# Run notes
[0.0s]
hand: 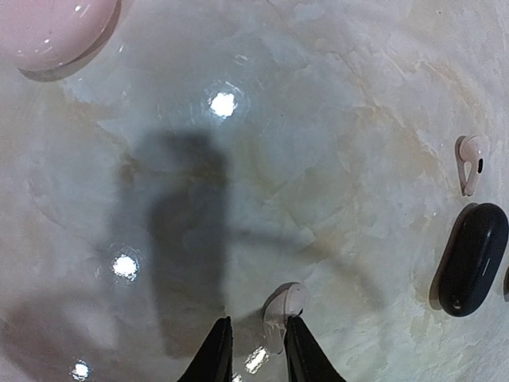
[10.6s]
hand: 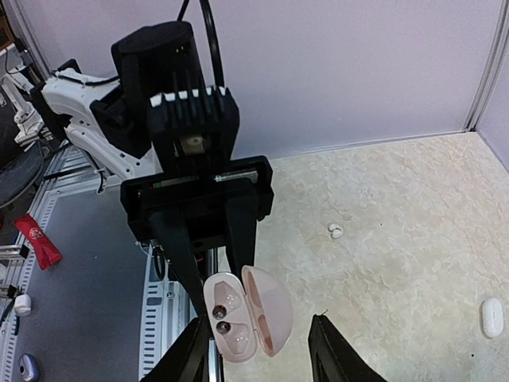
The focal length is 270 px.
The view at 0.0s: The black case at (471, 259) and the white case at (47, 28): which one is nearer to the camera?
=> white case
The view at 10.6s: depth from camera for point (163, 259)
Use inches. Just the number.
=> 18.1
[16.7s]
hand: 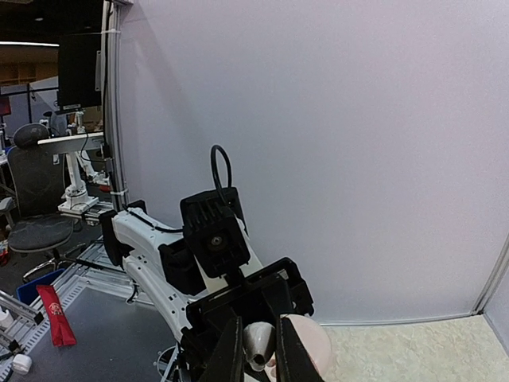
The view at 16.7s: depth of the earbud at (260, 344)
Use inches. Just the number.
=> 3.5
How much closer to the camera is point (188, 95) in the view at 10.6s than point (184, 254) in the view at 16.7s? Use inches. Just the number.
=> 9.2
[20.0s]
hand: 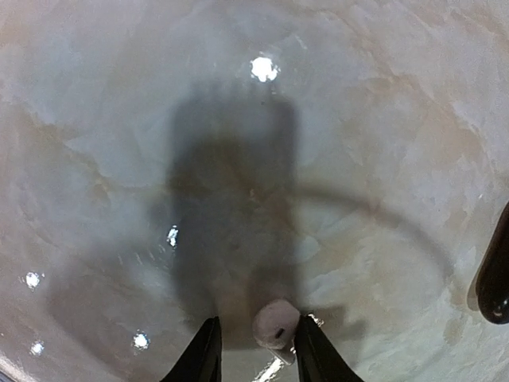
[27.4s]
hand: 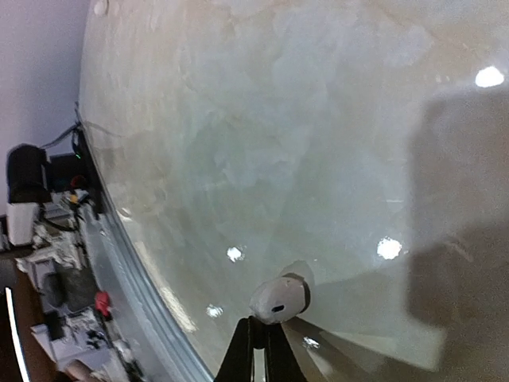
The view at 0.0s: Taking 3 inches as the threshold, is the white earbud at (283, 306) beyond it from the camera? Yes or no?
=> Yes.
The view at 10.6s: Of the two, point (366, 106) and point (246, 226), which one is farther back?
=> point (366, 106)
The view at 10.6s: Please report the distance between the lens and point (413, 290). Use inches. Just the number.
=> 14.2
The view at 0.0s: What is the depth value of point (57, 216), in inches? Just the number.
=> 3.2
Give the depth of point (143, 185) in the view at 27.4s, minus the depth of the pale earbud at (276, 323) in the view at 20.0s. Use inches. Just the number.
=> 3.9
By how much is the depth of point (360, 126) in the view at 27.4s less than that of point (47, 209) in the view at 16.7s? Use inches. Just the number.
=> 64.3
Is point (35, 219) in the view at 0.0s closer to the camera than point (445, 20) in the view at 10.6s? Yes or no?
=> Yes.
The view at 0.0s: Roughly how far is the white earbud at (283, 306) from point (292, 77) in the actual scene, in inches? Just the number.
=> 3.5
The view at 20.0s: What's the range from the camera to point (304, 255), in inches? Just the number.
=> 3.4
